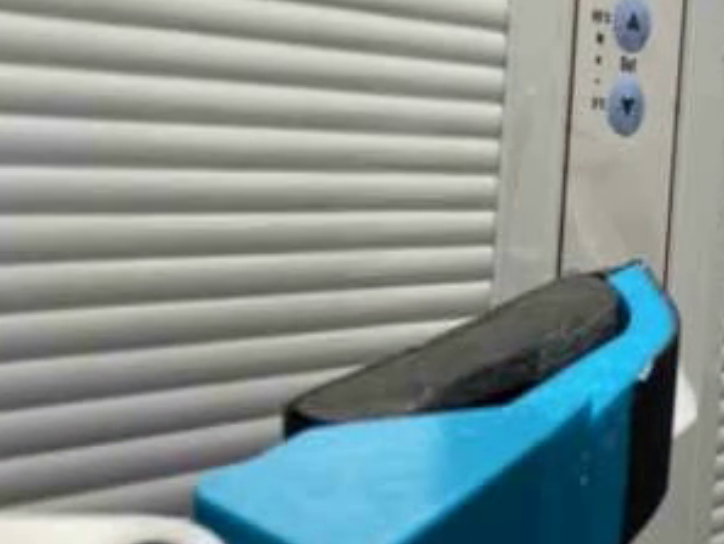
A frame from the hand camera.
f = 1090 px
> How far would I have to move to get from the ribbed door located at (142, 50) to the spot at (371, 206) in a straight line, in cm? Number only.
5.2
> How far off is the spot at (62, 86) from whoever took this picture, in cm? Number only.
16.9
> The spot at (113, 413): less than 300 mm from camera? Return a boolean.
True
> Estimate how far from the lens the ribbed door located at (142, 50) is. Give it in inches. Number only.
6.9
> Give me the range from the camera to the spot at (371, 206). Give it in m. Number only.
0.204
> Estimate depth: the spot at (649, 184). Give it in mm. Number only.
251
